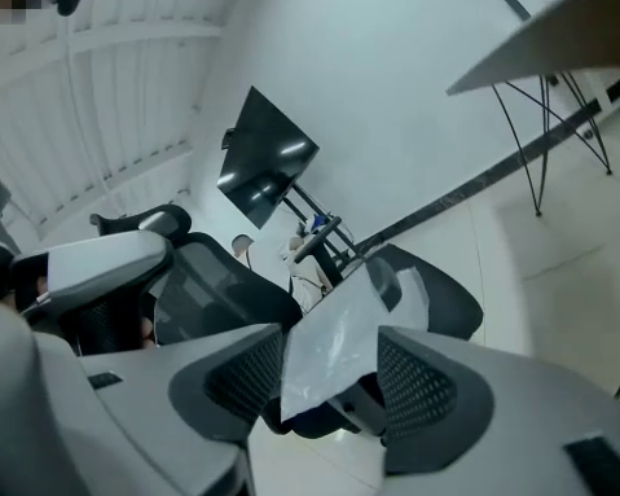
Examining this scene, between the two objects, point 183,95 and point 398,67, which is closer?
point 398,67

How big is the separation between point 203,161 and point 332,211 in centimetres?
211.9

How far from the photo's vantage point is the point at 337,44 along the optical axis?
0.902 meters

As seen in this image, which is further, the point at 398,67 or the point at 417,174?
the point at 417,174

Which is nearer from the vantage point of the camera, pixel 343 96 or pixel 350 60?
pixel 350 60

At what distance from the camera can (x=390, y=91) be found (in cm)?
95.7

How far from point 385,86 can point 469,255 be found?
117.0 cm

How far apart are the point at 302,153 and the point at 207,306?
110.3 cm

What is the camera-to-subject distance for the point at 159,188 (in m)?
2.752

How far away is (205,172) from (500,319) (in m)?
3.498

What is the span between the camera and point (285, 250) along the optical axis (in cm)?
137.3

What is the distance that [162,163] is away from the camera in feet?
7.164

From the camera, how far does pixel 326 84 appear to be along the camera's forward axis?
44.84 inches

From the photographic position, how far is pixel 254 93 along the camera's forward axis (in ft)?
3.634

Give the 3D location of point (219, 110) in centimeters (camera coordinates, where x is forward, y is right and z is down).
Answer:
(183.0, -107.7, -151.7)

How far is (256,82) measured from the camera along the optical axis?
55.02 inches

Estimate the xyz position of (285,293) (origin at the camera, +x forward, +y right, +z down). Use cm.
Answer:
(73.3, -9.3, 17.0)

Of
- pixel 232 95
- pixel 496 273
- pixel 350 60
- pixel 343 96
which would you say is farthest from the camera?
pixel 232 95

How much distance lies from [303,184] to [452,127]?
1.365 m

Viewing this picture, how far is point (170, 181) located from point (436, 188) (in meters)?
3.731

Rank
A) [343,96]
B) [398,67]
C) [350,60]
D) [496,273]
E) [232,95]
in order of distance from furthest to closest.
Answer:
[232,95] > [343,96] > [350,60] > [398,67] > [496,273]

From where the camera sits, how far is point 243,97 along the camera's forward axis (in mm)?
1566

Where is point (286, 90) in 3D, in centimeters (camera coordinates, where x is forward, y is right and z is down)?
(131.6, -22.8, -129.1)
